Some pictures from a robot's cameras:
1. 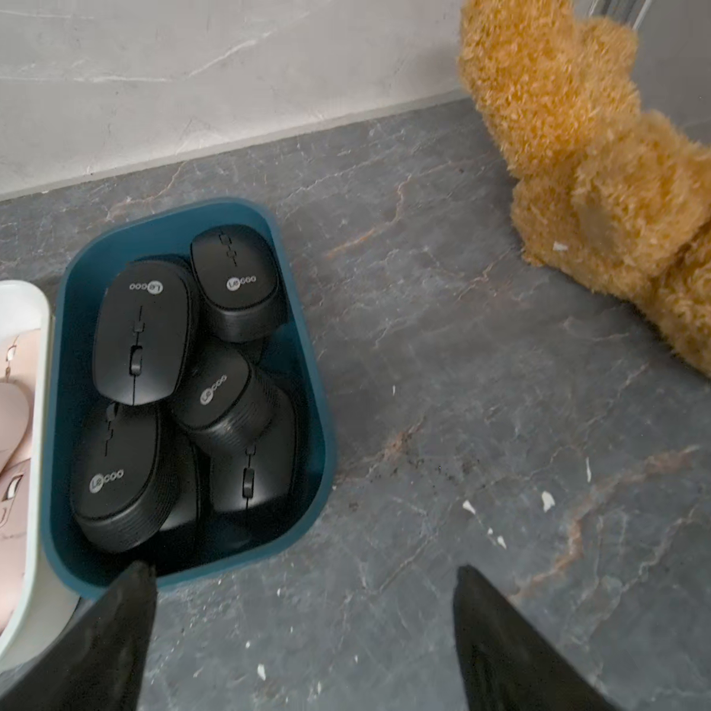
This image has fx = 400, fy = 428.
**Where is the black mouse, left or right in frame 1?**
left

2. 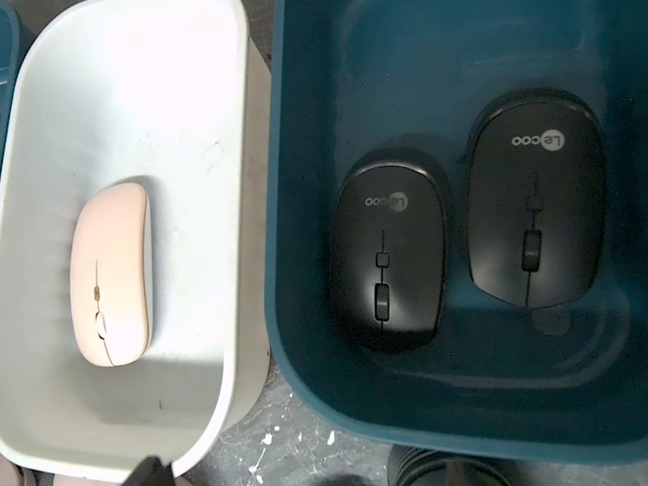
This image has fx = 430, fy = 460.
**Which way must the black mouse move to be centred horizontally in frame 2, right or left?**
left

